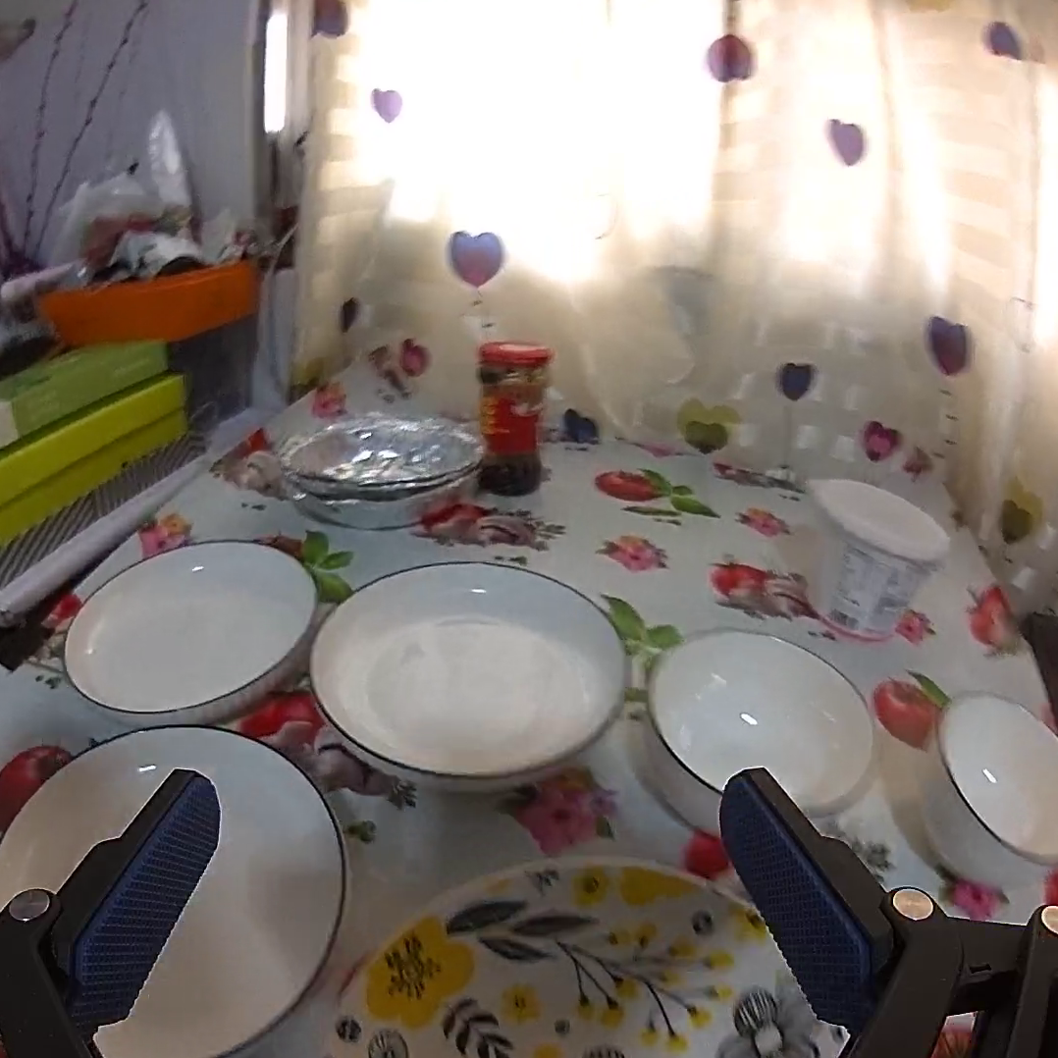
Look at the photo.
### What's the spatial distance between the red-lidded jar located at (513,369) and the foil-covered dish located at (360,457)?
180 mm or so.

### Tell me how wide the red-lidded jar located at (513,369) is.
Around 54 mm, I'd say.

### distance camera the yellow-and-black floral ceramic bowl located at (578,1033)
Roughly 183 mm from the viewpoint.

